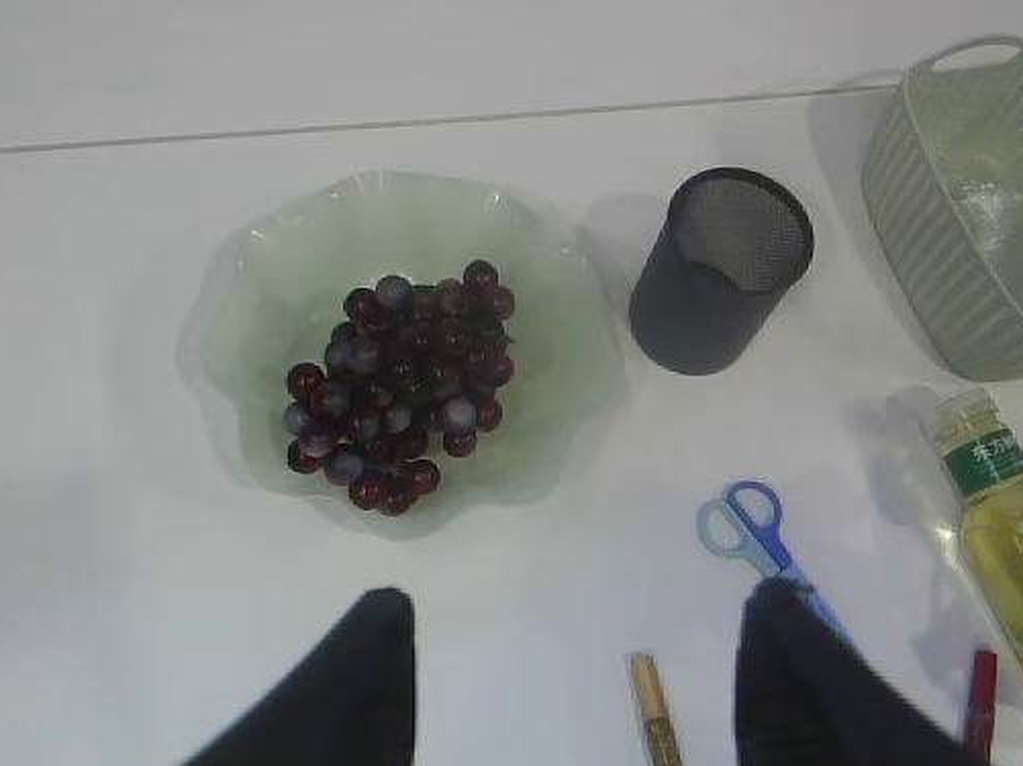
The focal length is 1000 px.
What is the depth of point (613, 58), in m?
0.728
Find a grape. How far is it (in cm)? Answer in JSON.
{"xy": [458, 413], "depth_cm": 51.5}
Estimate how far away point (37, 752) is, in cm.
48.2
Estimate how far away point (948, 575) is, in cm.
59.9
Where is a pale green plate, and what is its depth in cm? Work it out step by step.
Position in the image: (417, 225)
Edges: (230, 400), (601, 293)
Size in pixels = √((601 - 230)² + (400 - 293)²) = 386 px
Physical size ≈ 21.2 cm
Distance from the camera = focal length · physical size / size in pixels = 1000 · 21.2 / 386 = 54.9 cm
